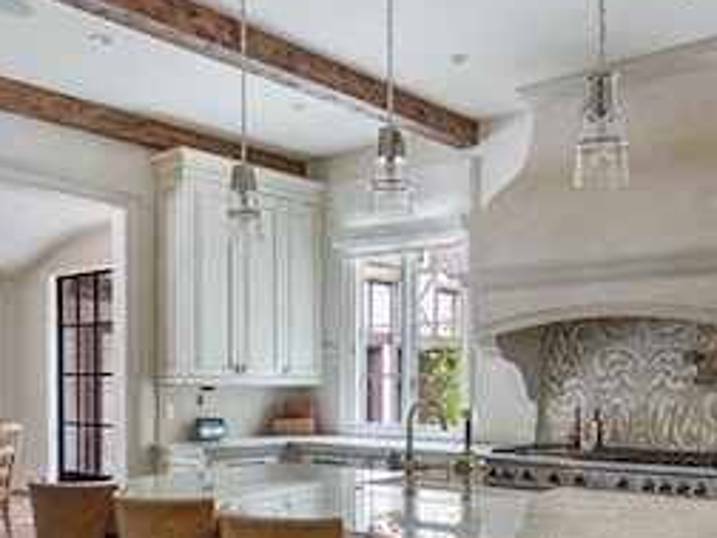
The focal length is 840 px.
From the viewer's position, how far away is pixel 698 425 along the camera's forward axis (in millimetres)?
4504

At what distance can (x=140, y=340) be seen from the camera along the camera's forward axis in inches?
231

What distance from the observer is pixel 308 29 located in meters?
4.42

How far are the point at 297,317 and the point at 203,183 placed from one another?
119 centimetres

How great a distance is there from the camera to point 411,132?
569 centimetres

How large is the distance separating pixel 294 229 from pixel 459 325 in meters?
1.53

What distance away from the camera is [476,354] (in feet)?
18.3

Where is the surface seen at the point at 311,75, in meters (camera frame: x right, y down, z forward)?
(-0.22, -0.98, 4.64)

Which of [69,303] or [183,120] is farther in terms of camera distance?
[69,303]

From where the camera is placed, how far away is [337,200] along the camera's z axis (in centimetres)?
669

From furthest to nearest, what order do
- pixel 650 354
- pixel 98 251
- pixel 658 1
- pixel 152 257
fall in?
pixel 98 251 > pixel 152 257 > pixel 650 354 > pixel 658 1

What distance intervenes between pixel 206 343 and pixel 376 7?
8.82 feet

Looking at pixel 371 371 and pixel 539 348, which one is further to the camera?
pixel 371 371

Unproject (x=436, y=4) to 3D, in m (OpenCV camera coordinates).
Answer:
(0.39, -1.20, 4.10)

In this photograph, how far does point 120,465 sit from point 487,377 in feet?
8.31

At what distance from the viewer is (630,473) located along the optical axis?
4019 millimetres

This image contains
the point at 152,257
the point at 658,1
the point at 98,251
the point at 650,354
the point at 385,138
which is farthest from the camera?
the point at 98,251

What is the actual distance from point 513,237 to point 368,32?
1.38m

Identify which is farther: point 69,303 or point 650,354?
point 69,303

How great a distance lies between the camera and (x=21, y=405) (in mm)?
9836

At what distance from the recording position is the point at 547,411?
5147 mm

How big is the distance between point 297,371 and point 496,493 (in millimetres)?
3441

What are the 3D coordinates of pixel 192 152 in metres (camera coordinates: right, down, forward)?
(-1.07, -0.74, 5.93)
